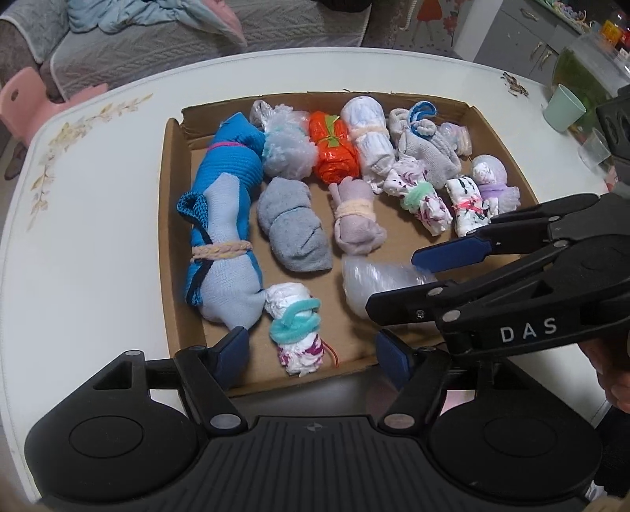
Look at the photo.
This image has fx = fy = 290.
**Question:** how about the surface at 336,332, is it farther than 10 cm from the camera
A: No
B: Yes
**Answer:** B

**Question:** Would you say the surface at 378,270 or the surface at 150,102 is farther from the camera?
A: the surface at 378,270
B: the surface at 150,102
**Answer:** B

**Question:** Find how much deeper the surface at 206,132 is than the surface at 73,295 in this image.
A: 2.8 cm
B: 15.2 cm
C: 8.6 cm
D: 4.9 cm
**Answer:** D

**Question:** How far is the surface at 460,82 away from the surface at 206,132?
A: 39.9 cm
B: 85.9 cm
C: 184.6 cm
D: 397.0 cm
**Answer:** A

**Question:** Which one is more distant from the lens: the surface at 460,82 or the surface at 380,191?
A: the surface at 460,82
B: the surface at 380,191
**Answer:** A

